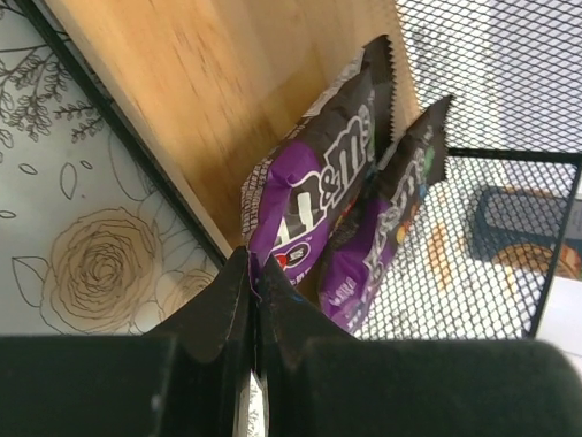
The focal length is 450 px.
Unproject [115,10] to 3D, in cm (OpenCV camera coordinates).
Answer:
(-4.4, -5.2, 10.9)

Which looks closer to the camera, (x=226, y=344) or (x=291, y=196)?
(x=226, y=344)

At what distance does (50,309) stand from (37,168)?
0.040m

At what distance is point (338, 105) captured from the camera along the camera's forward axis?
0.524 feet

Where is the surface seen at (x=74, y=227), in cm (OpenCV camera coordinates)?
(-6.2, 0.3, 12.4)

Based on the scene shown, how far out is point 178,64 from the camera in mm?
127

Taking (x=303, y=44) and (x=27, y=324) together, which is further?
(x=303, y=44)

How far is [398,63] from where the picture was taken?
0.238 m

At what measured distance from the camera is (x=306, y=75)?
0.177 m

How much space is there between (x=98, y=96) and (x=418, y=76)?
22.7 cm

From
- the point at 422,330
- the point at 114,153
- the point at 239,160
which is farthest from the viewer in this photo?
the point at 422,330

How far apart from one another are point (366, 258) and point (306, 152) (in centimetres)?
5.9

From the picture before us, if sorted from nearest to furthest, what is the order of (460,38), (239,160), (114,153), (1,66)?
1. (1,66)
2. (114,153)
3. (239,160)
4. (460,38)

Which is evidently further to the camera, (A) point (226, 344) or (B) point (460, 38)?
(B) point (460, 38)

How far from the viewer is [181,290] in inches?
6.31

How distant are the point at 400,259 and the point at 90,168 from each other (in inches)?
9.22

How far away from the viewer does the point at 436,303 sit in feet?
1.271

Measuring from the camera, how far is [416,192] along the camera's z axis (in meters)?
0.228

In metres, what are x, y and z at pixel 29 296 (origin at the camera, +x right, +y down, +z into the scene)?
(-0.071, 0.021, 0.117)

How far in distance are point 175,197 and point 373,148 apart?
0.284 feet

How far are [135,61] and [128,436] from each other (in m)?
0.107

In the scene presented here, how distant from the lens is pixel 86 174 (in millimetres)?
125

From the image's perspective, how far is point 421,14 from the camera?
0.284 m
